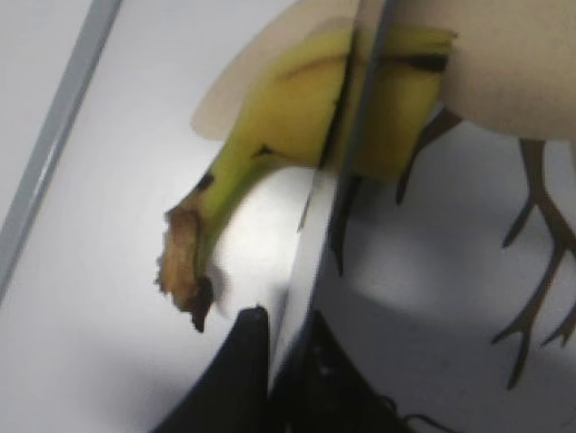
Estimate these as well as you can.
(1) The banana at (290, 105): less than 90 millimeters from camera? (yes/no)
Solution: No
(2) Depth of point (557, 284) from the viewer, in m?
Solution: 0.134 meters
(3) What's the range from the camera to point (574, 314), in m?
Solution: 0.134 meters
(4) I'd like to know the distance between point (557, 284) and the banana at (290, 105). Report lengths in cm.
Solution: 7.7 centimeters
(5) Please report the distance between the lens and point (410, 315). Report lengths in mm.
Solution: 138 millimeters
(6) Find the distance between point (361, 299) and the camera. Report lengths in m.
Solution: 0.140 meters
